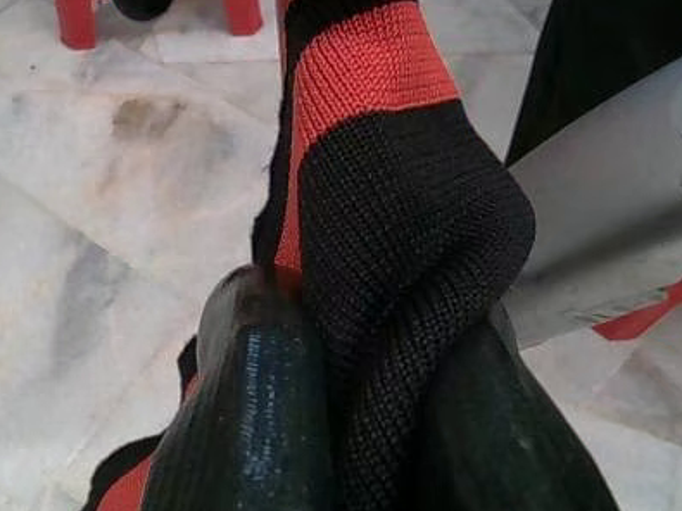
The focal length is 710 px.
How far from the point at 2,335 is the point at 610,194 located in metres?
0.803

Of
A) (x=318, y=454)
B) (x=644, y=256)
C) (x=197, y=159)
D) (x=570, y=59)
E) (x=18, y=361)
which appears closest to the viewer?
(x=318, y=454)

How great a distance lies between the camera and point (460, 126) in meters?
0.081

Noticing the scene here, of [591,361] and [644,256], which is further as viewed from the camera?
[591,361]

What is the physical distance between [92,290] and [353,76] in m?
0.903

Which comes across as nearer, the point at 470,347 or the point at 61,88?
the point at 470,347

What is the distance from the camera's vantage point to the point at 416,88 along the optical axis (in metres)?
0.081

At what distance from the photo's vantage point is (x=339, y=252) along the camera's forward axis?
0.236 feet

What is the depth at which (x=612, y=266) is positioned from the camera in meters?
0.323

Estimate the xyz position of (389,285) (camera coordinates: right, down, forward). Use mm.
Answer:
(5, 3, 69)

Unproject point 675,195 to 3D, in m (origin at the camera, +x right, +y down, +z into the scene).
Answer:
(0.132, -0.024, 0.285)

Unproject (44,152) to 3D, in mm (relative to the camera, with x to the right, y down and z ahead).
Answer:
(-449, -155, 1027)

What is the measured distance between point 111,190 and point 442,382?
3.303ft

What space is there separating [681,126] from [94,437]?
0.741m

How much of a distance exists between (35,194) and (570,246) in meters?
0.860

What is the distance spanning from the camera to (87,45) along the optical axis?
115.9 cm

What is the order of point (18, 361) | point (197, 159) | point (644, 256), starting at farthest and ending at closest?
point (197, 159) > point (18, 361) > point (644, 256)

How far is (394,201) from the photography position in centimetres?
7.1

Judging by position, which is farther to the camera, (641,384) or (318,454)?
(641,384)

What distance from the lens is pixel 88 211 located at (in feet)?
3.215

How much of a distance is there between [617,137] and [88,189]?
33.50 inches

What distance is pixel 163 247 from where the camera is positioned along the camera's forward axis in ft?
3.152

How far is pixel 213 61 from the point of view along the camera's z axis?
3.833 feet
